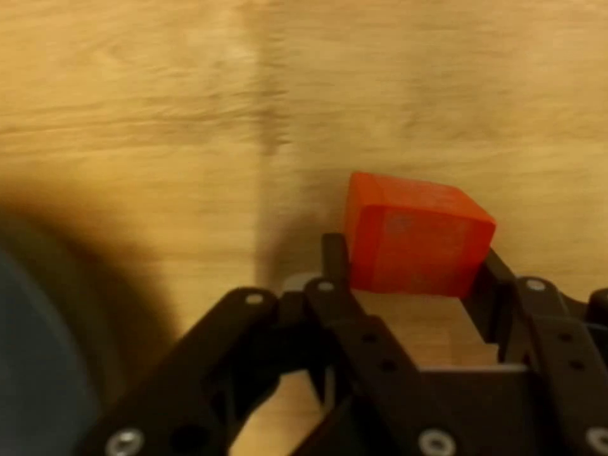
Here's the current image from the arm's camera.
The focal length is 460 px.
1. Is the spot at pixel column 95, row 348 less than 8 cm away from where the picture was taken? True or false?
false
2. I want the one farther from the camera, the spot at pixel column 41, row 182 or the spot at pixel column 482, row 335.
the spot at pixel column 41, row 182
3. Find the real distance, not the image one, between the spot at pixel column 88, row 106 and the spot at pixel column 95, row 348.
9.5 cm
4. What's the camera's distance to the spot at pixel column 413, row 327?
18.9 cm
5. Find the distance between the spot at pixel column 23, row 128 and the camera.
19.5 cm
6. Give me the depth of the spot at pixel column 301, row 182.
18.4 cm
